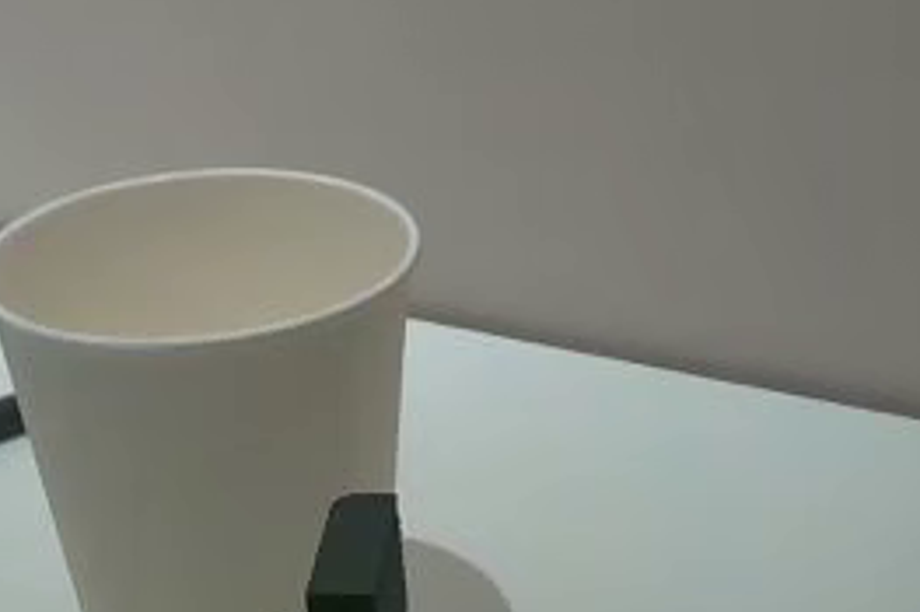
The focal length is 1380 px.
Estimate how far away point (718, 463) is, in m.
0.418
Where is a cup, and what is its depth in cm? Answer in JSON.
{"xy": [155, 358], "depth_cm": 24.4}
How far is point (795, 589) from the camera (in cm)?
36.1
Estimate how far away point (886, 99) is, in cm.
41.3
